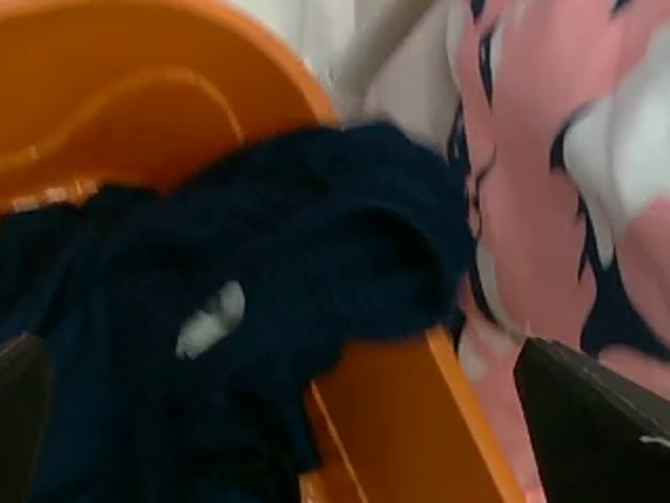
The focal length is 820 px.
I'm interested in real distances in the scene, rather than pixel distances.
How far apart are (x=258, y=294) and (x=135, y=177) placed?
17.9 cm

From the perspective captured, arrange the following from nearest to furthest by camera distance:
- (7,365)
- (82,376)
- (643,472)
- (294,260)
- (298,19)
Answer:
(643,472) < (7,365) < (294,260) < (82,376) < (298,19)

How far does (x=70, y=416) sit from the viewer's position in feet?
0.95

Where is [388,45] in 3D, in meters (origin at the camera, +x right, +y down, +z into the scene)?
(0.027, -0.104, 0.414)

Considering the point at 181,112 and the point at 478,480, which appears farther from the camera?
the point at 181,112

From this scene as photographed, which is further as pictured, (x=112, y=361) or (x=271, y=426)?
(x=271, y=426)

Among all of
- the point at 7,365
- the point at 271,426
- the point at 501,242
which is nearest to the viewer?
the point at 7,365

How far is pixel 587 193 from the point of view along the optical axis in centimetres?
26.3

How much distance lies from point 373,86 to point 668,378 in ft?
0.98

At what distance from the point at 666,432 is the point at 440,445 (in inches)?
8.15

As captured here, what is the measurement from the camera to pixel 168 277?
286 millimetres

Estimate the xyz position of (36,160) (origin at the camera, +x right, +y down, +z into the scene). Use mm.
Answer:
(-141, -43, 378)

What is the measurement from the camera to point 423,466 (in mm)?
319

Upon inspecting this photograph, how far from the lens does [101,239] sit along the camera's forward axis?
31.4cm

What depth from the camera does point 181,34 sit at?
313mm

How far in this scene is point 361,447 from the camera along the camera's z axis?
1.191 feet

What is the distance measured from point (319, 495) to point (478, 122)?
194 mm

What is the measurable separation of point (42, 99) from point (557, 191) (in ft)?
0.69

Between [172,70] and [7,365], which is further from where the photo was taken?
[172,70]

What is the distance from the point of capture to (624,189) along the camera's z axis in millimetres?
237

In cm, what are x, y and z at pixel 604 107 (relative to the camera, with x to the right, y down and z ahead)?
(8.2, -4.4, 25.4)

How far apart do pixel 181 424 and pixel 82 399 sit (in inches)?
1.80

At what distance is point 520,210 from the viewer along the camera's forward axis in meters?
0.32
